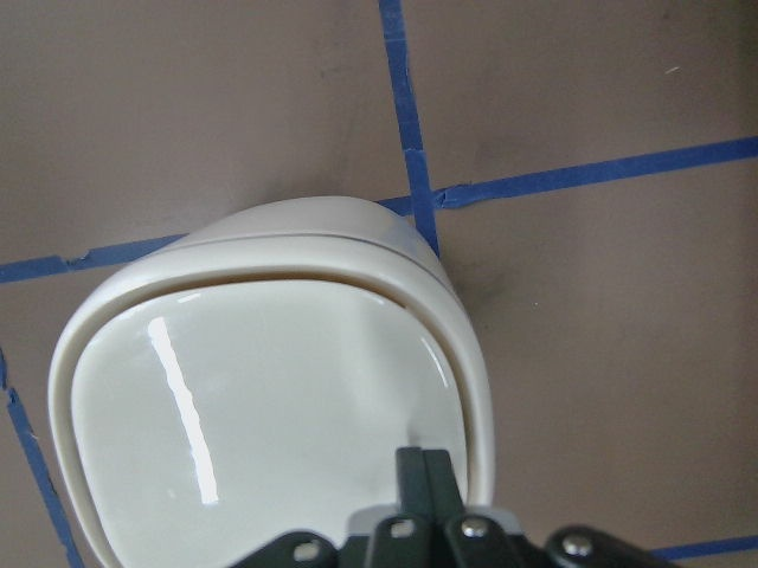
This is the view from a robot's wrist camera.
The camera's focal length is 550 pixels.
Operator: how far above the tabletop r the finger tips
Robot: around 136 mm
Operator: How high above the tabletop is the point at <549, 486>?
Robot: around 0 mm
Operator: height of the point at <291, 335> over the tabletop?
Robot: around 135 mm
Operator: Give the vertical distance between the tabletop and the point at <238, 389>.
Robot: around 135 mm
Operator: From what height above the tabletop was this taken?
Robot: around 271 mm
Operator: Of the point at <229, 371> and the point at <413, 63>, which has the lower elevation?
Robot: the point at <413, 63>
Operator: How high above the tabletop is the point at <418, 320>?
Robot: around 133 mm
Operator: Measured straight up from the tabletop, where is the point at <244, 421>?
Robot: around 135 mm
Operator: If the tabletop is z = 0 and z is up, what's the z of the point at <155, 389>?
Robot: around 136 mm
